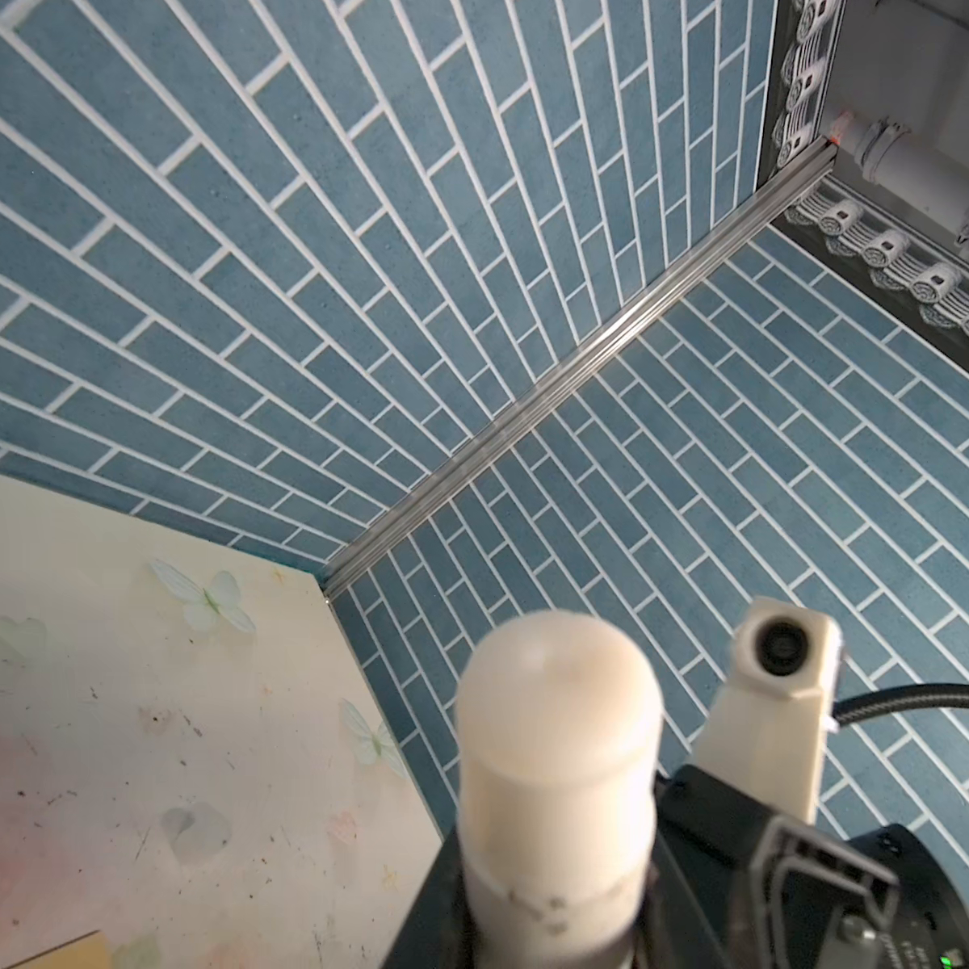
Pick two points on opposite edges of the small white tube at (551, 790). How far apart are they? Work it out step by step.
Physical span ≈ 2.3 cm
Endpoints: (460, 790), (652, 790)
Apparent span = 652 − 460 = 192 px
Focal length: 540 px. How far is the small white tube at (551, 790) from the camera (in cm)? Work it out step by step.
Depth = focal length × physical span / apparent span = 540 × 2.3 / 192 = 6.5 cm
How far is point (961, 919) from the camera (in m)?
0.214
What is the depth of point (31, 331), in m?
0.405
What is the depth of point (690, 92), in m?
0.592
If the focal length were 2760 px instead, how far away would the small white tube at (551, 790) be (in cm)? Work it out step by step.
Depth = focal length × physical span / apparent span = 2760 × 2.3 / 192 = 33.1 cm
